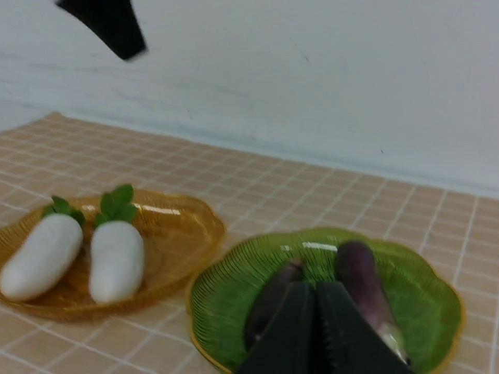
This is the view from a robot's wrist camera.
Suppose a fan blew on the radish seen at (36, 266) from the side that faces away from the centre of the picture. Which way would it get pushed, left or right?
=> Right
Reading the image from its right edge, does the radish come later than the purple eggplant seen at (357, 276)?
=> Yes
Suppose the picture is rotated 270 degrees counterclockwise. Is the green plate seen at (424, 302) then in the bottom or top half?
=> Bottom
